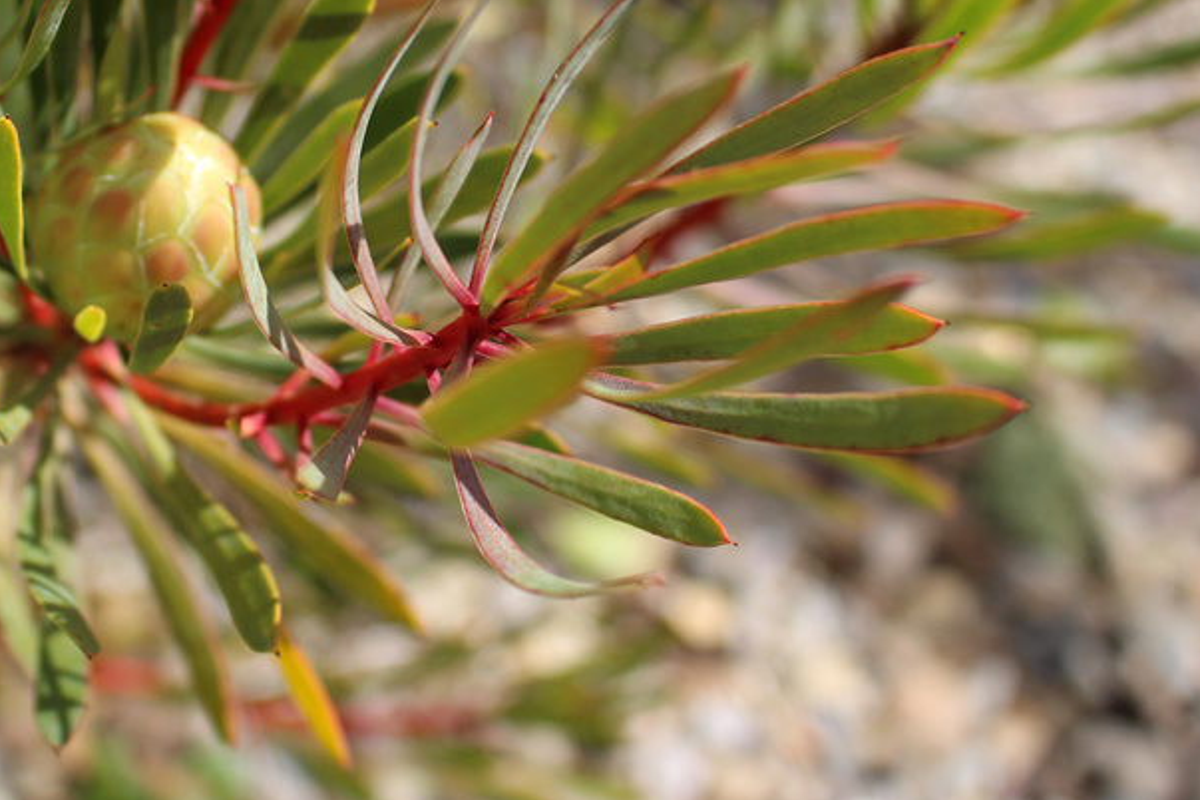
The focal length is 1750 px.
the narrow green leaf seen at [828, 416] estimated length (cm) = 4
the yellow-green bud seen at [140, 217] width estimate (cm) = 3
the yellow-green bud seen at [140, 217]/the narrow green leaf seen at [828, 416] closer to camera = narrow green leaf
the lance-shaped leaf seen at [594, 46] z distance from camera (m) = 0.20
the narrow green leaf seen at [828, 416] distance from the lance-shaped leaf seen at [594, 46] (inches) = 2
